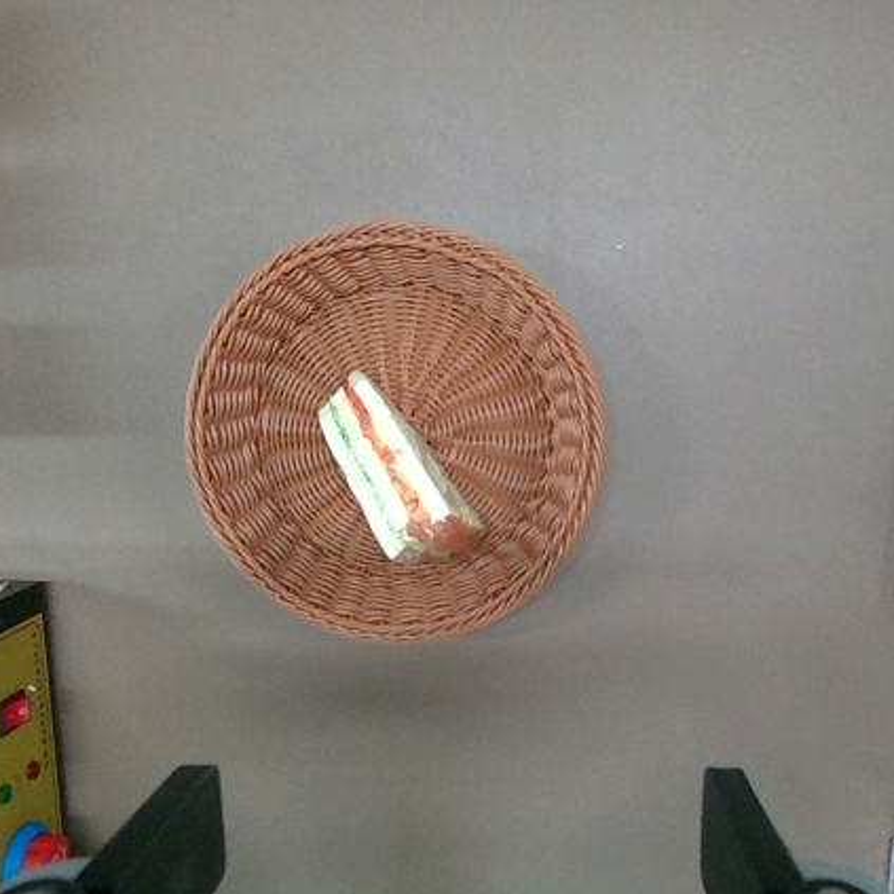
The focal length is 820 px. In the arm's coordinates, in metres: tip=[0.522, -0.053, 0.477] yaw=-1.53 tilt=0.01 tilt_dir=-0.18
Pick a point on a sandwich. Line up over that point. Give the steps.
Sandwich: at (400, 472)
Spot straight below the gripper: (508, 492)
Error right in the image ≈ -0.068 m
Error up in the image ≈ 0.026 m
Image right, in the arm's axes = (cos(yaw), sin(yaw)) = (cos(-1.53), sin(-1.53)) = (0.041, -0.999)
Image up, in the arm's axes = (-sin(yaw), cos(yaw)) = (0.999, 0.041)
Move = error right × image right + error up × image up = -0.068 × (0.041, -0.999) + 0.026 × (0.999, 0.041) = (0.023, 0.069) m
Target = tip + move = (0.522, -0.053) + (0.023, 0.069) = (0.545, 0.016) m
Distance to move = √(0.023² + 0.069²) = 0.073 m
Lined up already (within 0.02 m)? 0.073 ≥ 0.02, so no
